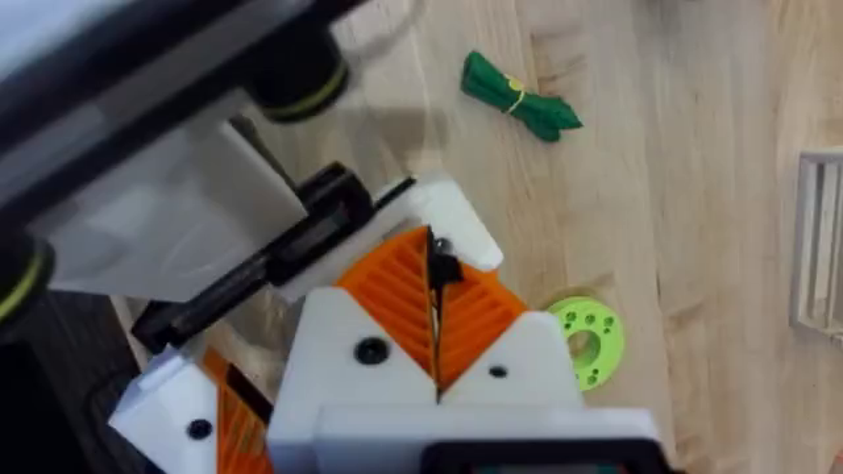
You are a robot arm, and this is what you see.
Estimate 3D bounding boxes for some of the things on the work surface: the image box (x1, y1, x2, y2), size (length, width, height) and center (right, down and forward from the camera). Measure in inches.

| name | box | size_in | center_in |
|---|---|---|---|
| green cloth bundle | [461, 51, 582, 142] | [3.9, 1.2, 1.1] | [2.9, -4.2, 14.6] |

